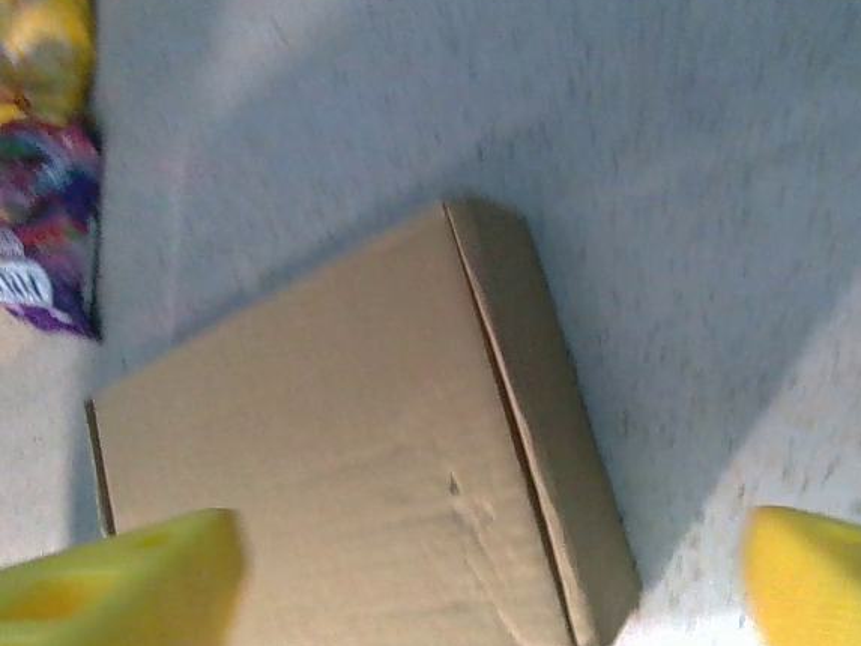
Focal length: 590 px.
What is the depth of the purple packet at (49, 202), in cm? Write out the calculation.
Actual span: about 15.4 cm
Opposite edges: (49, 126), (49, 331)
Span in pixels = 331 - 126 = 205 px
Distance = focal length * actual span / span in pixels = 590 * 15.4 / 205 = 44.3 cm
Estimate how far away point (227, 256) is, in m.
0.354
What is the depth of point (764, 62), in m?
0.202
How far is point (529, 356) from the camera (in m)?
0.211
